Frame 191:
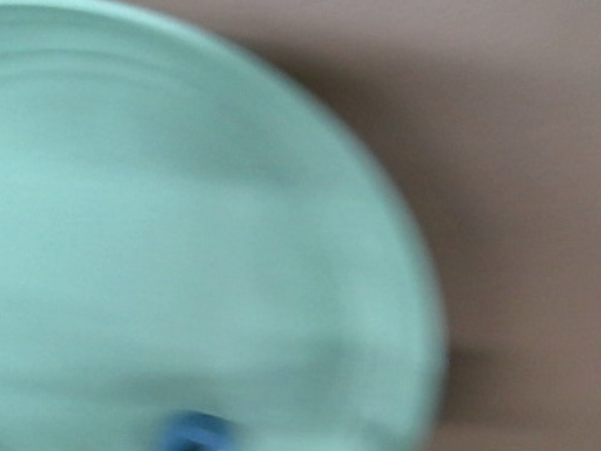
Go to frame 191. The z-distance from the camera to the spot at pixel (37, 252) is 19.4 centimetres.
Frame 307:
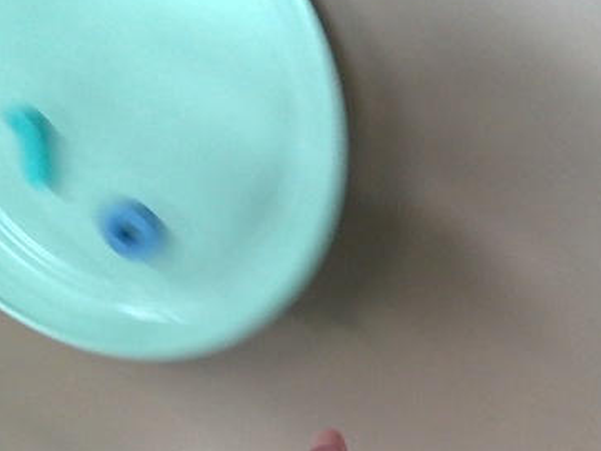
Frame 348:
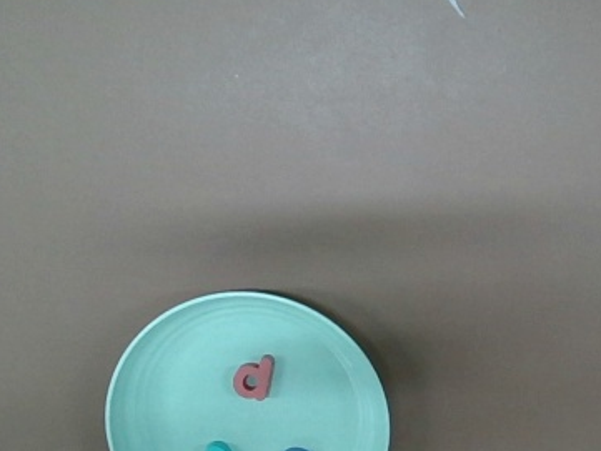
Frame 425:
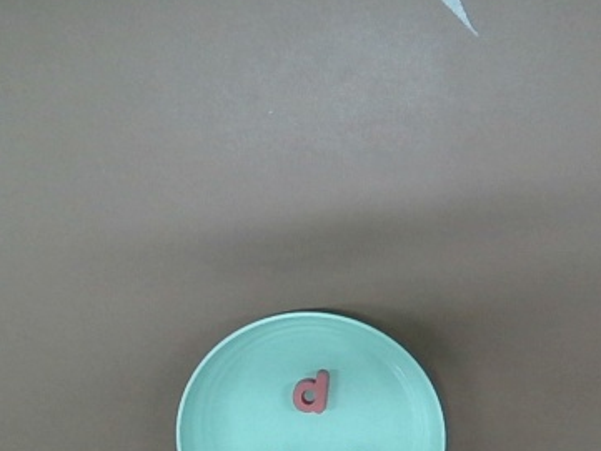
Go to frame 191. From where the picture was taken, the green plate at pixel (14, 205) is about 18.9 centimetres away.
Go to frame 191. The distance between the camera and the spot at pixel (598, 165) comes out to 18.7 centimetres.
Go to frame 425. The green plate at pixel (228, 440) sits 49.1 centimetres from the camera.
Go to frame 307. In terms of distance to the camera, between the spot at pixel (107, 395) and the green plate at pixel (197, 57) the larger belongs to the spot at pixel (107, 395).
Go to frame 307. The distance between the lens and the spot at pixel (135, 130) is 26.9 centimetres.
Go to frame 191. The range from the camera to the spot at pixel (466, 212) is 19.3 centimetres.
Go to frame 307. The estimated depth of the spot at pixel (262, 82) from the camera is 24.6 centimetres.
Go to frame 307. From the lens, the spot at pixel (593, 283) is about 24.6 centimetres away.
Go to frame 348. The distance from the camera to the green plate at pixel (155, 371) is 46.3 centimetres.
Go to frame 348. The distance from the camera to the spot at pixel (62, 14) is 44.5 centimetres.
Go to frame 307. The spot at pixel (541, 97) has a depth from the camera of 22.8 centimetres.
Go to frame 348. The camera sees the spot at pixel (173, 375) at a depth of 46.5 centimetres.
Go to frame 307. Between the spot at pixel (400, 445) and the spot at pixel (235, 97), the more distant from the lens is the spot at pixel (400, 445).
